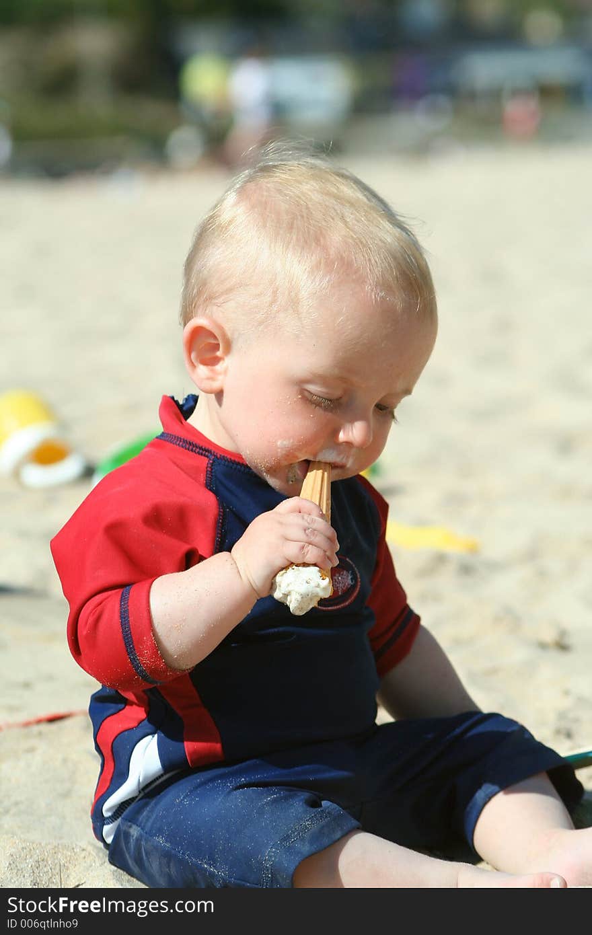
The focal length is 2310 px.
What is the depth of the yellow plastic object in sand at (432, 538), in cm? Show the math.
Edge pixels: (387, 535), (477, 544)
Real span ≈ 27.5 cm
Apparent span = sqrt((477 - 387)^2 + (544 - 535)^2) = 90 px
Distance = focal length * real span / apparent span = 2310 * 27.5 / 90 = 705.8 cm
